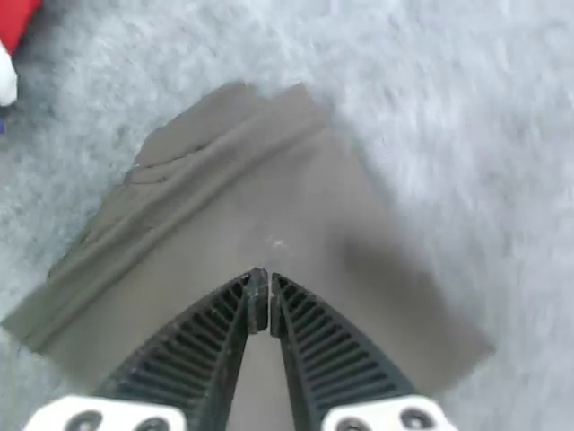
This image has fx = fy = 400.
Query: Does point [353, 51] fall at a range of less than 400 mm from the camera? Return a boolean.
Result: true
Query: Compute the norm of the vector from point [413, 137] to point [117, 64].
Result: 135 mm
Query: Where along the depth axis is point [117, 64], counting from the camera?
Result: 173 mm
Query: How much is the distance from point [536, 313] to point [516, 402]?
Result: 52 mm
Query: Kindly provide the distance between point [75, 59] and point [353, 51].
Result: 119 mm
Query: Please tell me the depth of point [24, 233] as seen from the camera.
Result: 185 mm
